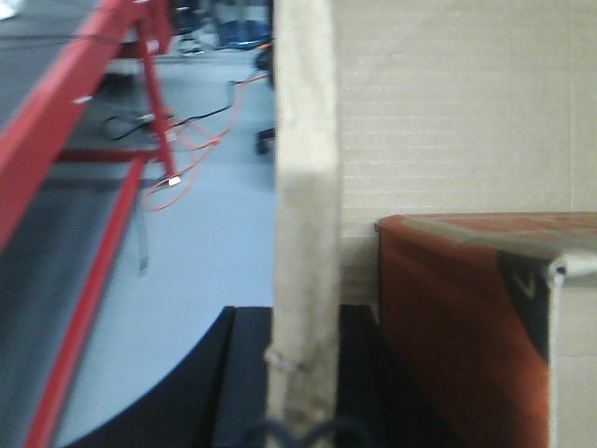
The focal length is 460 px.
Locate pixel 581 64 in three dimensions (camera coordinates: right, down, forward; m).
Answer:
(0.164, -0.077, 0.259)

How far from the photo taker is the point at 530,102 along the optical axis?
0.256 meters

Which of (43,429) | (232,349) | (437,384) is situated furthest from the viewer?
(43,429)

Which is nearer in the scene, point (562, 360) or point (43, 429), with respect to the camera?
point (562, 360)

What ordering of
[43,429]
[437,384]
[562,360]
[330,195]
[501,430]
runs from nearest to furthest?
[330,195] → [501,430] → [437,384] → [562,360] → [43,429]

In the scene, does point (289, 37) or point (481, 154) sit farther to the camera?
point (481, 154)

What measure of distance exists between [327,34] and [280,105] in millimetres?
14

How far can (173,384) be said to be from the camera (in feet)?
0.258

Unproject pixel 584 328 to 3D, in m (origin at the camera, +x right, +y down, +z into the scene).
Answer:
(0.152, 0.064, 0.238)

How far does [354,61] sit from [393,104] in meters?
0.032

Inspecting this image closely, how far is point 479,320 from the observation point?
0.390 feet

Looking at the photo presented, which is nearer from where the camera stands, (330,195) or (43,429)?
(330,195)

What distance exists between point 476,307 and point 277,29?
0.277 feet

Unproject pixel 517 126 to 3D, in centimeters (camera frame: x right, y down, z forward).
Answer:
(12.6, -4.2, 25.5)

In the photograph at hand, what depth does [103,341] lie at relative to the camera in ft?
3.477

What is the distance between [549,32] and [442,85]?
0.227 ft

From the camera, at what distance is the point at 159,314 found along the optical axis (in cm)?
108.9

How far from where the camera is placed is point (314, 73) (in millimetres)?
76

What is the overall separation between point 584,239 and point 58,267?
4.167 ft

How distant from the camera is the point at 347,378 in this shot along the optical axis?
83mm

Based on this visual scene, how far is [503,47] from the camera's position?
0.254m

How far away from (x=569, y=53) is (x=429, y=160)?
0.100 m

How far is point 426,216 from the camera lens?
0.747 ft
